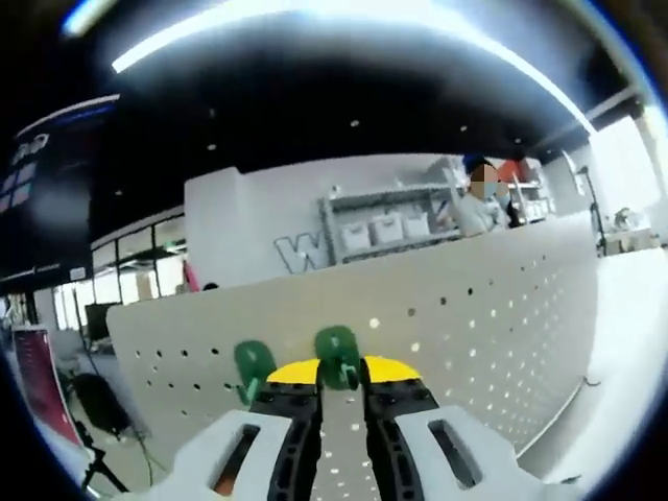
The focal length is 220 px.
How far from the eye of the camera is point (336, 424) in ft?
0.40

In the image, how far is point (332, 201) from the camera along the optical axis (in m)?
2.15

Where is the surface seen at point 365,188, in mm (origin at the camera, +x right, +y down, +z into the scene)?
(352, -856, 2742)

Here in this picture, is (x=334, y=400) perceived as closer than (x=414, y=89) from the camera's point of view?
Yes

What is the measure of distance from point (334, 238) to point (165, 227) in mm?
2929

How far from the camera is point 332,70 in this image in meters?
1.49

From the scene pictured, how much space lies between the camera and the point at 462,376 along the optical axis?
0.14 metres

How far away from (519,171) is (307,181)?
4167 mm

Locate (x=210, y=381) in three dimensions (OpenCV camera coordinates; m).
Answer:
(-0.085, 0.084, 0.112)

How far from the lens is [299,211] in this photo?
262.2 centimetres

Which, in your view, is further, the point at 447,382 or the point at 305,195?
the point at 305,195

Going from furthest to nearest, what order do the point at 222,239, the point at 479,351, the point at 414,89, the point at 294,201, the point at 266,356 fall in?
the point at 294,201 → the point at 222,239 → the point at 414,89 → the point at 479,351 → the point at 266,356

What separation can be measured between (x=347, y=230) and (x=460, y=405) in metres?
1.99

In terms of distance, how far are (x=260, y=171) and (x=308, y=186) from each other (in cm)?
68.5

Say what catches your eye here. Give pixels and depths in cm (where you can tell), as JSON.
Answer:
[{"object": "green hook", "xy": [337, 356], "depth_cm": 11.4}, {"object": "person", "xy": [478, 204]}, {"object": "white pegboard", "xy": [491, 313], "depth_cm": 14.4}, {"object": "shelf", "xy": [391, 223], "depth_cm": 212.7}]

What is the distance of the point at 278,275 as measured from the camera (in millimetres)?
2517

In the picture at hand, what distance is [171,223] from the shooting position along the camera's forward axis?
2.83 meters

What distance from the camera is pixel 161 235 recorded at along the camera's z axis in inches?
110.71
